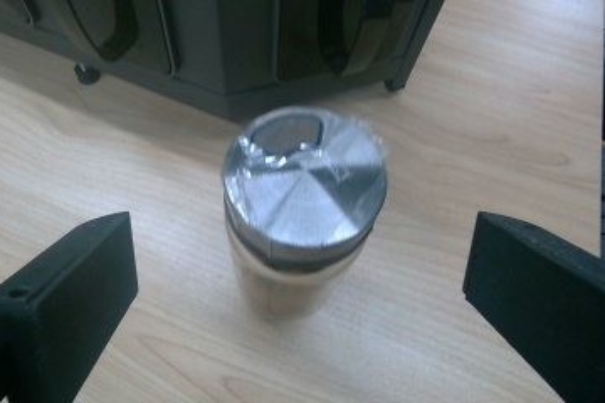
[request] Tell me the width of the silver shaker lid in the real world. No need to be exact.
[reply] Roughly 5 centimeters
